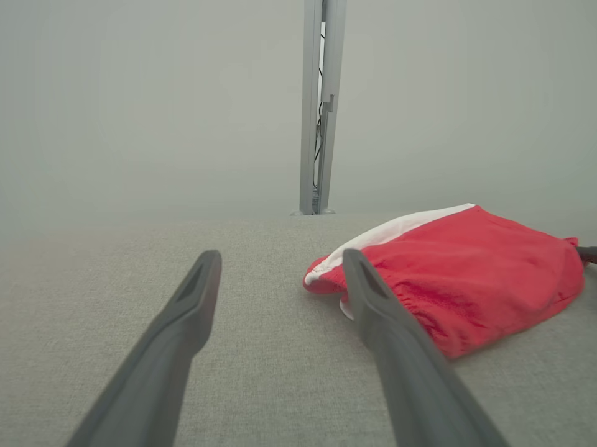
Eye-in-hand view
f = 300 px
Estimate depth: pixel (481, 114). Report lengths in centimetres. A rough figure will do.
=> 69
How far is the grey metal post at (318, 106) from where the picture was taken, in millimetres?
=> 653
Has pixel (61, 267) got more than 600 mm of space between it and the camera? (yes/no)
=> No
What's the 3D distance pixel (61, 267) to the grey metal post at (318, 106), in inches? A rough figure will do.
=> 21
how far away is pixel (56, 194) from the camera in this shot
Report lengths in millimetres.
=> 639
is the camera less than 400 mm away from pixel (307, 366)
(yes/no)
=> Yes
